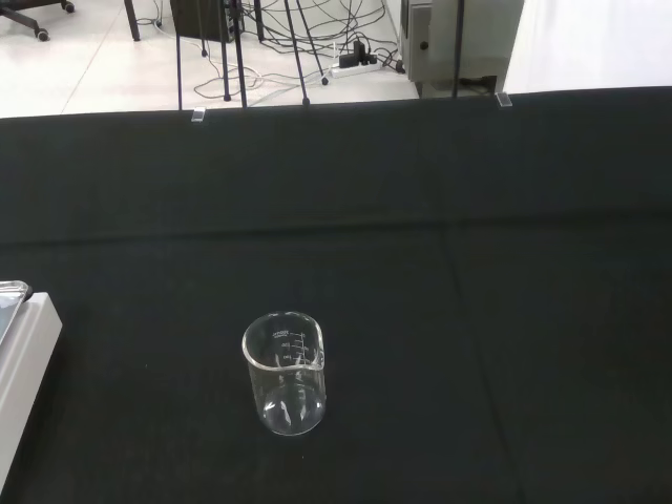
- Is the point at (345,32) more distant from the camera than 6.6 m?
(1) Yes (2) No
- 2
